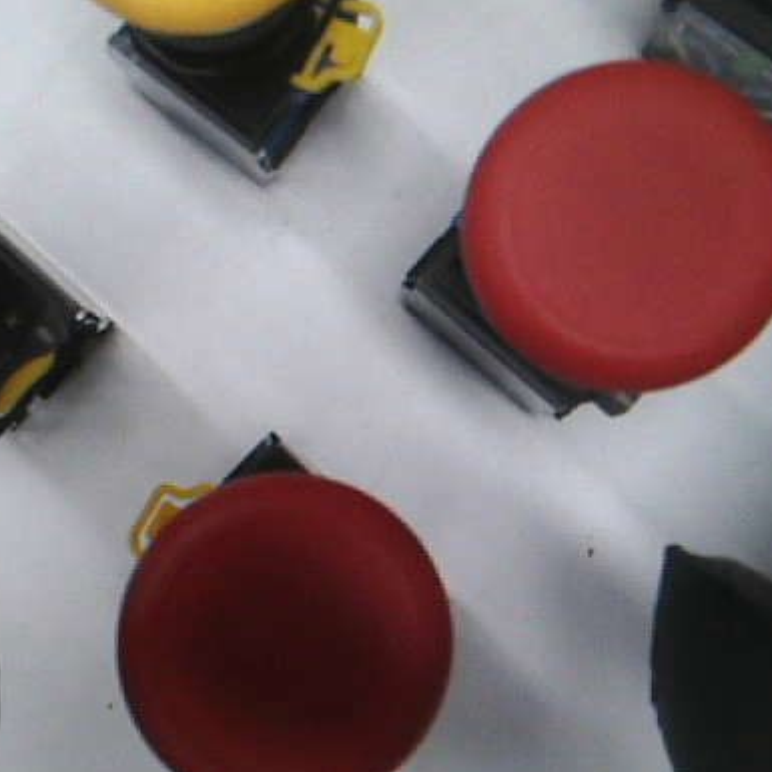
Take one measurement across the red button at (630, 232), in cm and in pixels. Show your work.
Actual size: about 3.8 cm
Opposite edges: (630, 61), (630, 390)
Apparent size = 390 - 61 = 329 px
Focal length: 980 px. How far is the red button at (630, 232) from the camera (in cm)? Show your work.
Depth = focal length * actual size / apparent size = 980 * 3.8 / 329 = 11.3 cm
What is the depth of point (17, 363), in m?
0.150
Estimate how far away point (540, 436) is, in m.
0.185
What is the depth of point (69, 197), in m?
0.189
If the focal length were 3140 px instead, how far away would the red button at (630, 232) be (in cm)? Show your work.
Depth = focal length * actual size / apparent size = 3140 * 3.8 / 329 = 36.3 cm
